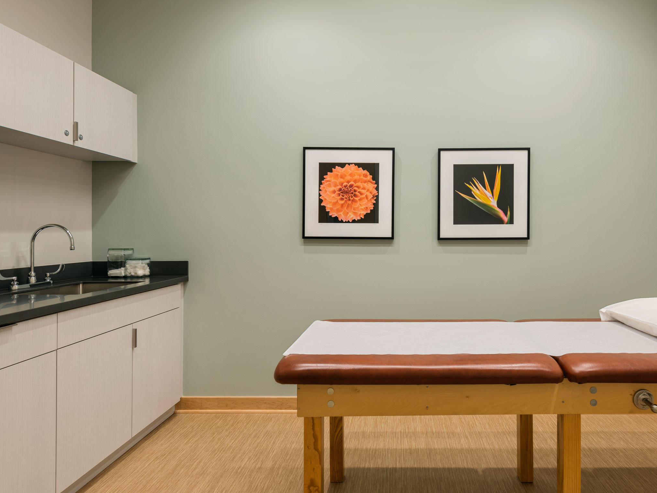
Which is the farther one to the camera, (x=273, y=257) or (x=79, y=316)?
(x=273, y=257)

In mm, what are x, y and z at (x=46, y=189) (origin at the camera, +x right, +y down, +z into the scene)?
(-1577, -325, 2825)

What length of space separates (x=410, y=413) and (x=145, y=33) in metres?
2.97

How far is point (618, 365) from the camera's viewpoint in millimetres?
1292

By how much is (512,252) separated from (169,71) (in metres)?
2.55

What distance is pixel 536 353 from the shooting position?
1.41m

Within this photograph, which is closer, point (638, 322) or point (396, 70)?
point (638, 322)

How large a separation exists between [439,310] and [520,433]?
1017 millimetres

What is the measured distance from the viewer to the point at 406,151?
288 centimetres

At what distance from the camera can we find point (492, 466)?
2117 mm

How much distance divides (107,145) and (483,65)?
7.77 feet

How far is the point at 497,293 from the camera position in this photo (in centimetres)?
280

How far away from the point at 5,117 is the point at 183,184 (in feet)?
3.50

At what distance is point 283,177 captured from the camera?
301 cm

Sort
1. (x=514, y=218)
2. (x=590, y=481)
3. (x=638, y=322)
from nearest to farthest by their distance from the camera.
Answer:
(x=638, y=322) < (x=590, y=481) < (x=514, y=218)

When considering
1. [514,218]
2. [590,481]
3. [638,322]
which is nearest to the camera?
[638,322]

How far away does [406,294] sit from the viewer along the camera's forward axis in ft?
9.49

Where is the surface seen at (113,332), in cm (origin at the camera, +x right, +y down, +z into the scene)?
(-103, 42, 238)

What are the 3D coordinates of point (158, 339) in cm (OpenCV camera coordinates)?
(-97, 54, 280)

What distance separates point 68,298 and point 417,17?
2536 mm

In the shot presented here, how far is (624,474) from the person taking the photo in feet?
6.41

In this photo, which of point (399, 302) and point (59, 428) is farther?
point (399, 302)

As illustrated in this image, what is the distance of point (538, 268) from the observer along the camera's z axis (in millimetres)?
2762
